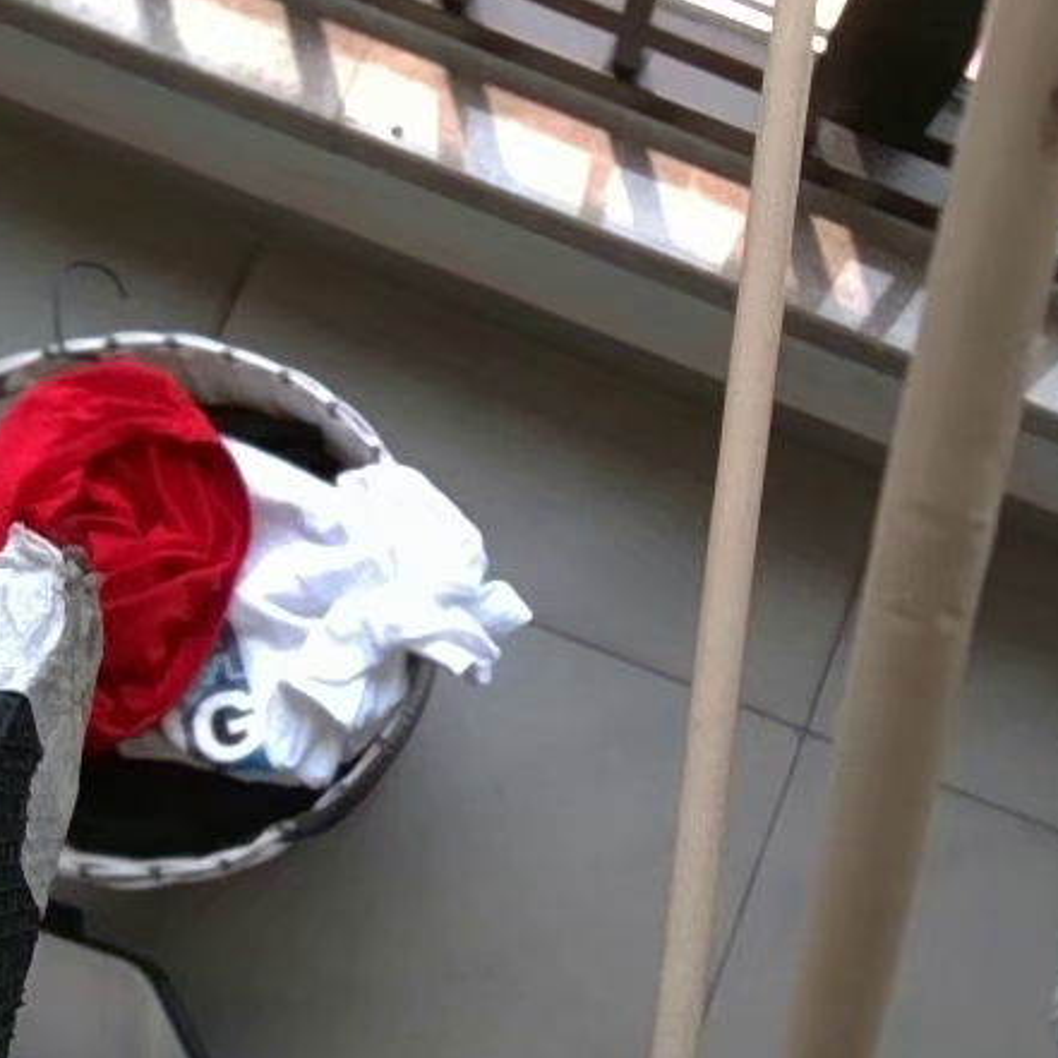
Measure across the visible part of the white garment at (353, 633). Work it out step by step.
Real span ≈ 20.3 cm
Opposite edges: (317, 785), (394, 463)
Span in pixels = √((394 - 317)² + (785 - 463)²) = 331 px
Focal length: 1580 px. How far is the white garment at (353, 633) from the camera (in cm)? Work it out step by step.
Depth = focal length · real span / span in pixels = 1580 · 20.3 / 331 = 96.9 cm
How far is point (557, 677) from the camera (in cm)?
128.3
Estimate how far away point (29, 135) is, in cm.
133.3
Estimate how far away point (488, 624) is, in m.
0.96
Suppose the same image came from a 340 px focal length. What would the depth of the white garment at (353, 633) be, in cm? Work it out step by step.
Depth = focal length · real span / span in pixels = 340 · 20.3 / 331 = 20.9 cm
